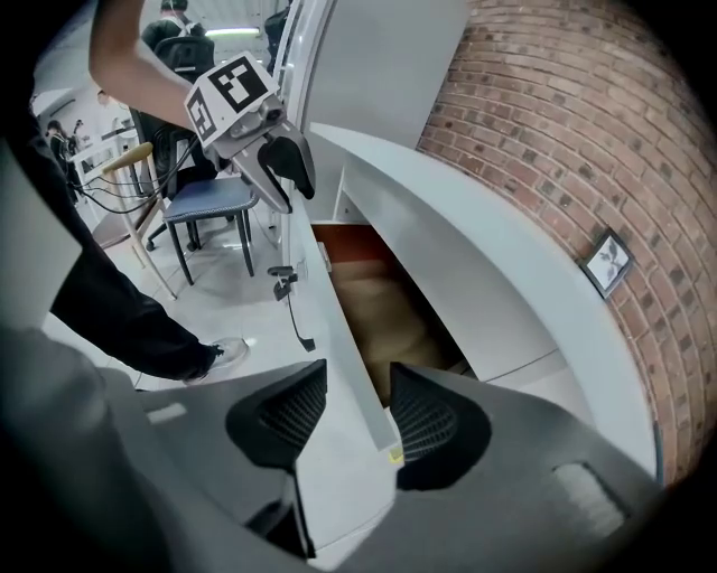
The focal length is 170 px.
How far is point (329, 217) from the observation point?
74.0 centimetres

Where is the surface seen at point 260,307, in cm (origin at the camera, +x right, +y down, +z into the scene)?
(-47.3, 13.2, 75.7)

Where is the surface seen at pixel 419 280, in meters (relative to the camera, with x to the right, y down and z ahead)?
(0.056, 0.000, 0.148)

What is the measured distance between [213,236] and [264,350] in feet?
3.00

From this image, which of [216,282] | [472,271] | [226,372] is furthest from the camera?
[216,282]

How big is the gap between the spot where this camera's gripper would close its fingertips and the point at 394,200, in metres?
0.15

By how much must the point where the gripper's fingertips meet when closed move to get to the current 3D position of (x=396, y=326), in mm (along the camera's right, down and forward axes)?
(78, 31, 191)

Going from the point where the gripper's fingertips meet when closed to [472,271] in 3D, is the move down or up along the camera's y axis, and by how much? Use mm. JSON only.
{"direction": "up", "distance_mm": 59}

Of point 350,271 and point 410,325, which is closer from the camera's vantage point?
point 410,325

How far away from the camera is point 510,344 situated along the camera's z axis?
0.08 m

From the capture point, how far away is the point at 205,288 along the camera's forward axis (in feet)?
2.39

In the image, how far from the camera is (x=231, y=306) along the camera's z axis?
0.72 m

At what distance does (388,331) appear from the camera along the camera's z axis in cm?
28.7

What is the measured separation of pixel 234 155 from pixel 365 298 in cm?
29.9

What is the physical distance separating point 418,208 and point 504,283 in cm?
8.9

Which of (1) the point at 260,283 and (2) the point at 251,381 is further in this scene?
(1) the point at 260,283

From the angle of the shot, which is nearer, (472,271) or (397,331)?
(472,271)

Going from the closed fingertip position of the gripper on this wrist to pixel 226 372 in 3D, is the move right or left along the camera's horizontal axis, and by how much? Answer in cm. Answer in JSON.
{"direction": "left", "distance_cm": 51.9}

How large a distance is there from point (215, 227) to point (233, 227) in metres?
0.14

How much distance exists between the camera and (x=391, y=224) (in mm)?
171

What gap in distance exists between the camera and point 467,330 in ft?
0.35

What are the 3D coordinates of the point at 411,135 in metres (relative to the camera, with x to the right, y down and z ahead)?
(0.227, -0.602, 0.562)

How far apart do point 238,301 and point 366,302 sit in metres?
0.75

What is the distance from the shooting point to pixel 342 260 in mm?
368

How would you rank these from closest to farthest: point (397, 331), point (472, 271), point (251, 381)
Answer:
point (251, 381)
point (472, 271)
point (397, 331)

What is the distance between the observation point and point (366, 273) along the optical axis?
36.9 centimetres

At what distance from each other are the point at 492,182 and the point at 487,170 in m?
0.05
